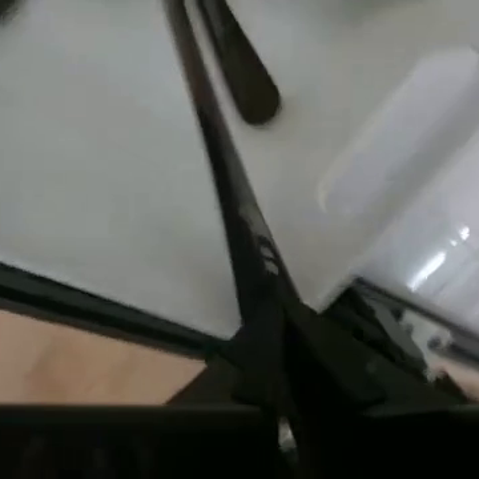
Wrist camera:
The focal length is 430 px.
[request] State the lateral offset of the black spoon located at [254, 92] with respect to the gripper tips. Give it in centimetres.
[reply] 0.4cm to the left
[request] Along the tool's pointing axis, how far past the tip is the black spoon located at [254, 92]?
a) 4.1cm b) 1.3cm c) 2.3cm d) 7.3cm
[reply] d) 7.3cm
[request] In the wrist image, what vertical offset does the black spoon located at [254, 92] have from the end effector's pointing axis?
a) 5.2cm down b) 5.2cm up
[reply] b) 5.2cm up
